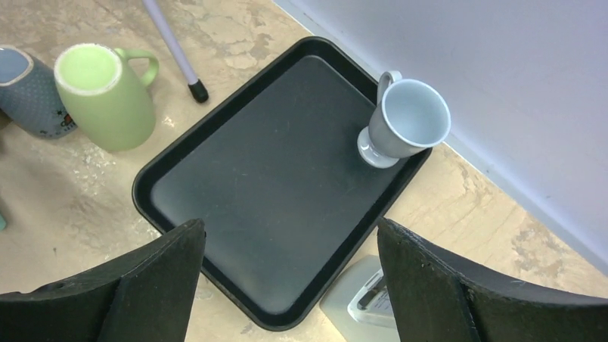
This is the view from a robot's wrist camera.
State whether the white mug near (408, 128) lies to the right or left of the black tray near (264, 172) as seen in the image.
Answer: Right
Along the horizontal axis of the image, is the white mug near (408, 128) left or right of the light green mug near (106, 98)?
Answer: Right
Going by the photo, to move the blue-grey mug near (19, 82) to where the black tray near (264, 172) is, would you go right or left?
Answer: Right
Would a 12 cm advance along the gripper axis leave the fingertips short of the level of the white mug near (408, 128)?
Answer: Yep
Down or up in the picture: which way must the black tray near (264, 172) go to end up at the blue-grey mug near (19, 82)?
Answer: Up
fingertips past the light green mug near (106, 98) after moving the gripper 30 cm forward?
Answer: Yep
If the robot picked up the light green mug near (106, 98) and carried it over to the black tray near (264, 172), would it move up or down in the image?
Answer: Down
